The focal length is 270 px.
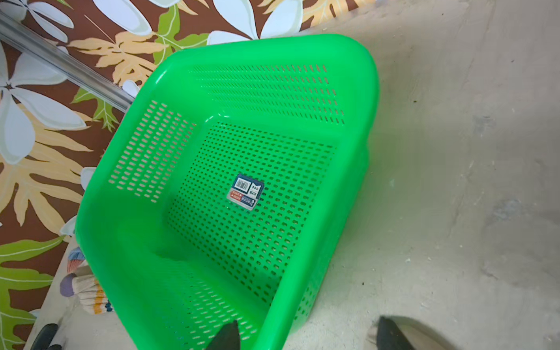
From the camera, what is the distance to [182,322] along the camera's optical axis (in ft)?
0.75

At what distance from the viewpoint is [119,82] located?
0.73m

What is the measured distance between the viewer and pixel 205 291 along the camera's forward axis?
0.931ft

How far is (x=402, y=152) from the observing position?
242mm

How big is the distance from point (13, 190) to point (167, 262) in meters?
0.50

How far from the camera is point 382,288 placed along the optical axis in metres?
0.21

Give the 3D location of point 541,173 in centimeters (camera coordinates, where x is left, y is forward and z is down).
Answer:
(-18.8, 17.3, -0.1)

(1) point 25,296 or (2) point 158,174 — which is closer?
(2) point 158,174

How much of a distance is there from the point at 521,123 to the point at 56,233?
0.85 m

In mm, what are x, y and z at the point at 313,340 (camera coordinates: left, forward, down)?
(-30, 226, 136)

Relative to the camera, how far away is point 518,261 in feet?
0.53

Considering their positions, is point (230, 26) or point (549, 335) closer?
point (549, 335)

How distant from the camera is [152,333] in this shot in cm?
21.2

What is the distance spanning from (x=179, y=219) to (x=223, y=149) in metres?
0.12

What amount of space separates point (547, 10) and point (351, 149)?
22.4 centimetres

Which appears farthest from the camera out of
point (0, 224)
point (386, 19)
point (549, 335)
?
point (0, 224)

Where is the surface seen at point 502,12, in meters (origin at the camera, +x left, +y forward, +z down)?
(-0.209, 0.235, -0.142)

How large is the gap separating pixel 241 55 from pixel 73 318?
510 millimetres

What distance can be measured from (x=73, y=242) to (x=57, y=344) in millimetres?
209

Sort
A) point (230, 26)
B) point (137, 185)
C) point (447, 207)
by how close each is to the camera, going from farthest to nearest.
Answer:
point (230, 26)
point (137, 185)
point (447, 207)

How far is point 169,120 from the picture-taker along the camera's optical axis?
16.43 inches

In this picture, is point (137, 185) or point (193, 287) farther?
point (137, 185)

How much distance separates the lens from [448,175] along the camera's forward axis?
21.0cm
